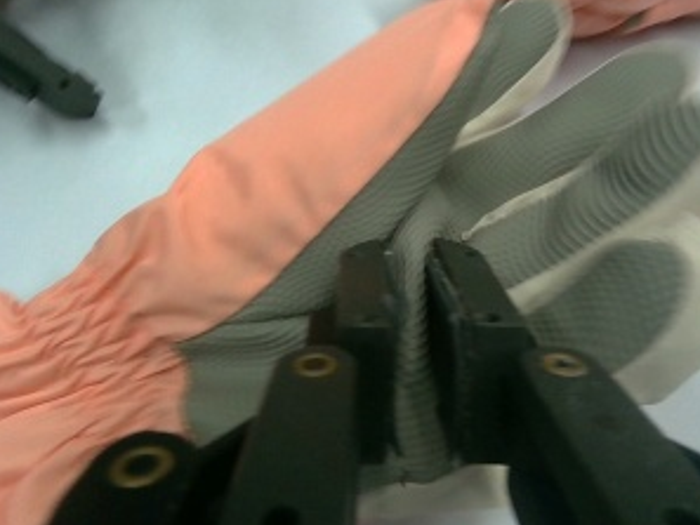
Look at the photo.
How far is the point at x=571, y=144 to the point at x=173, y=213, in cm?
10.4 cm
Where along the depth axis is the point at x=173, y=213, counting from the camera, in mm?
143 mm
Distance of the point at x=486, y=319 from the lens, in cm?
7.6 cm
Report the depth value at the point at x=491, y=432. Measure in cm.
7.4 cm
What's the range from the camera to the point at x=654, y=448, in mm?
52 mm
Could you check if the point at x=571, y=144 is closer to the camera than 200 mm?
Yes
